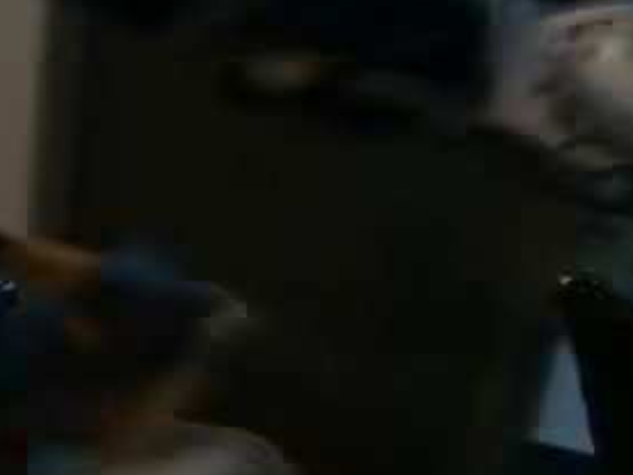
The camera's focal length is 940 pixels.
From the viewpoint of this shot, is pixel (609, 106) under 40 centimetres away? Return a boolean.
true
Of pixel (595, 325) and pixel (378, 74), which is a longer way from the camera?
pixel (378, 74)
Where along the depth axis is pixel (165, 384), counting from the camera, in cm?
30.9 centimetres
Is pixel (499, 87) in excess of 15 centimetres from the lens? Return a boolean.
true
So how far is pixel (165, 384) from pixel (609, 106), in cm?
16.8 centimetres
